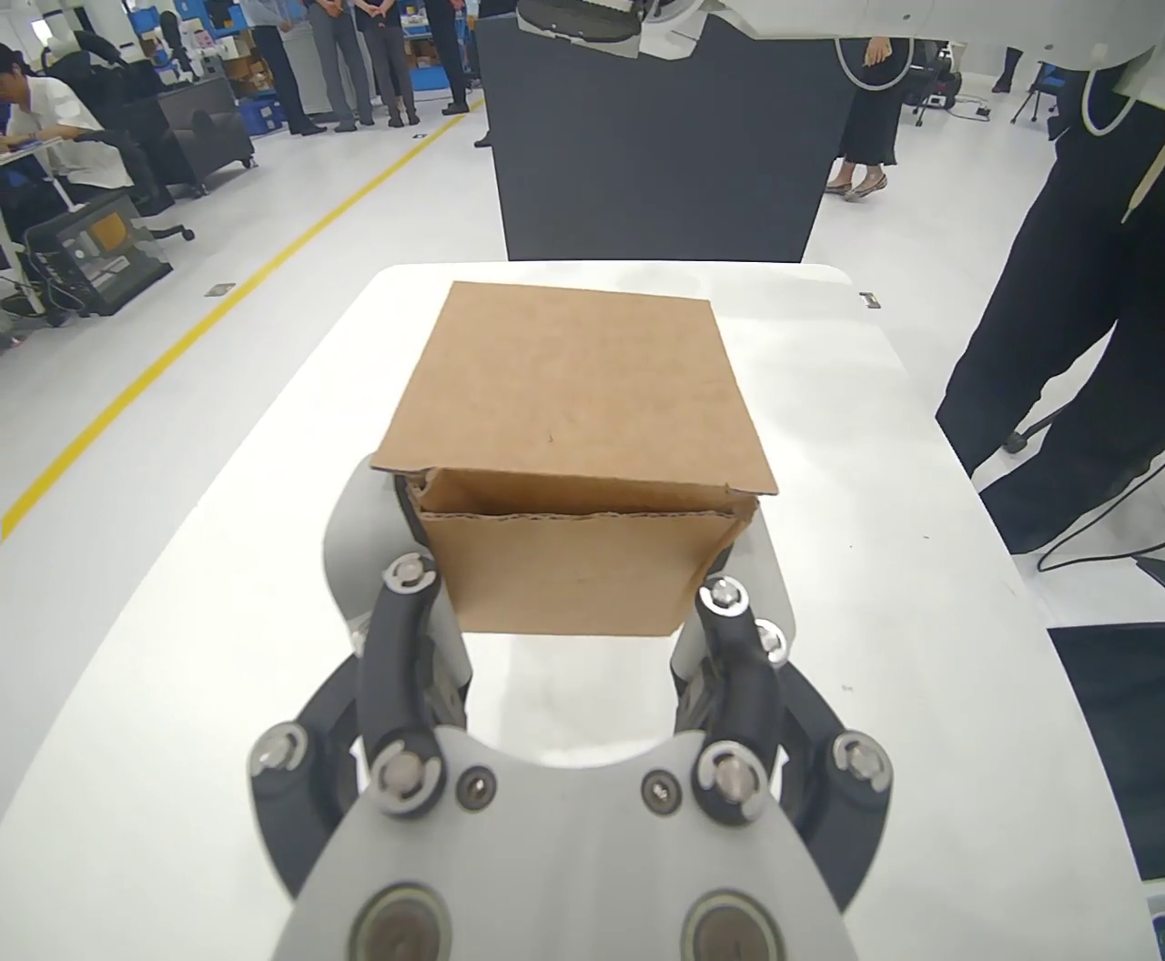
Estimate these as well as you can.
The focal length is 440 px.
the carton broader than 0.17 m
No
Could you estimate how far the carton is from the camera?
0.094 m
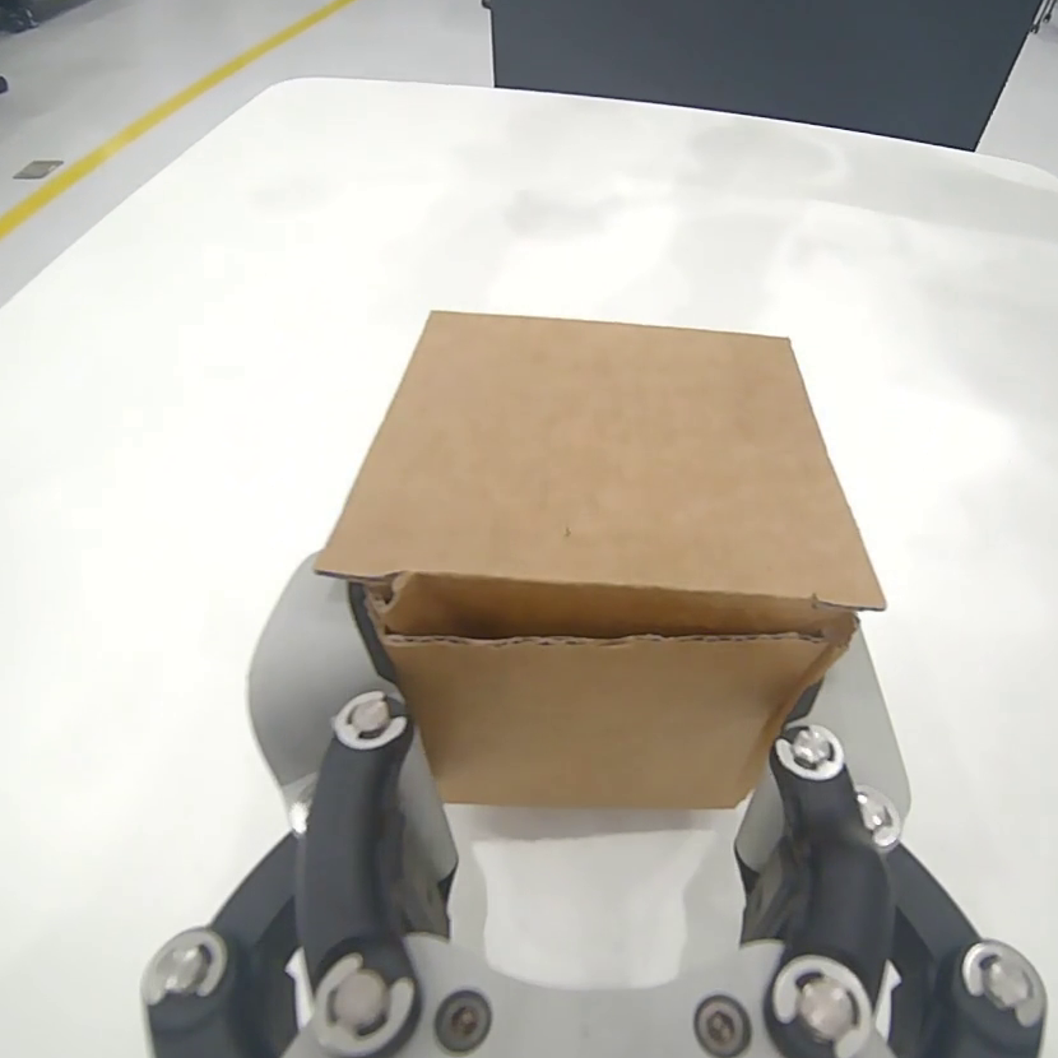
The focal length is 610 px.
Could you estimate how far the black panel is from the camera?
0.788 m
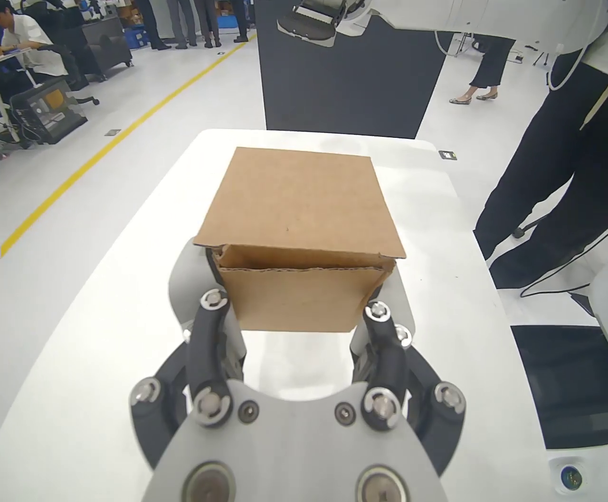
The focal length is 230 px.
Could you estimate how far the carton is from the camera?
0.101 m
